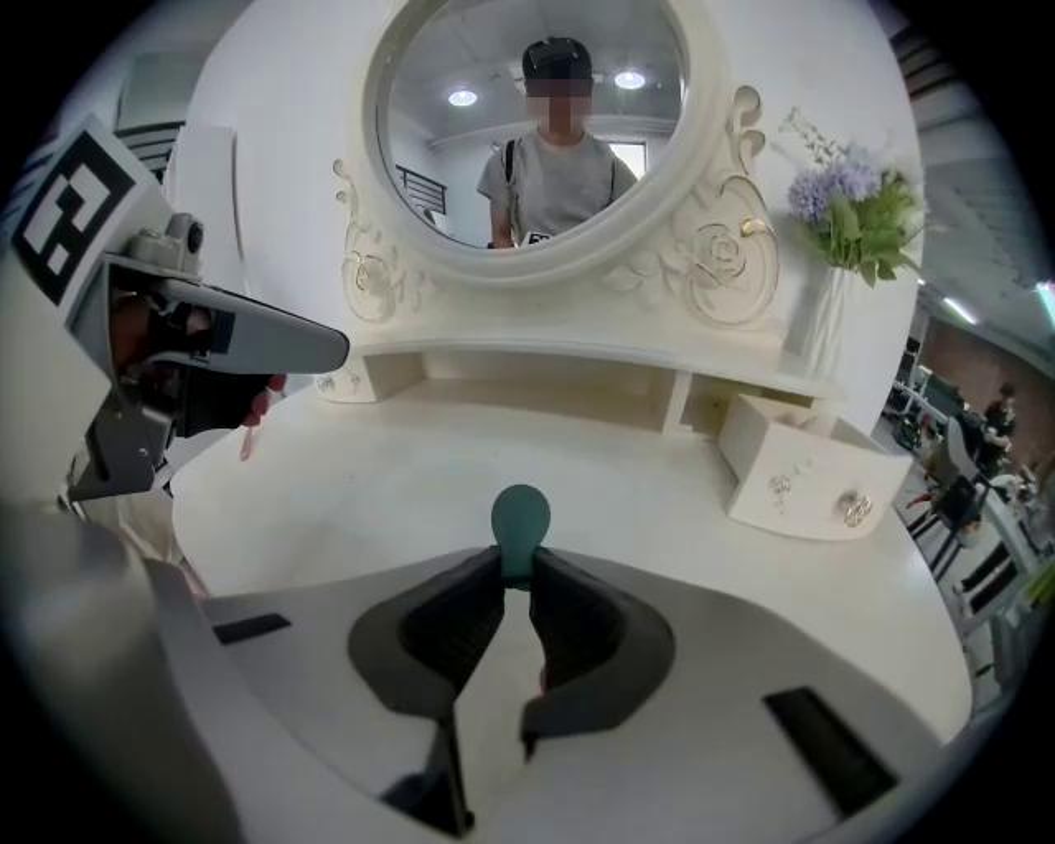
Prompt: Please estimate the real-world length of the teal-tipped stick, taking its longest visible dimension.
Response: ~2 inches

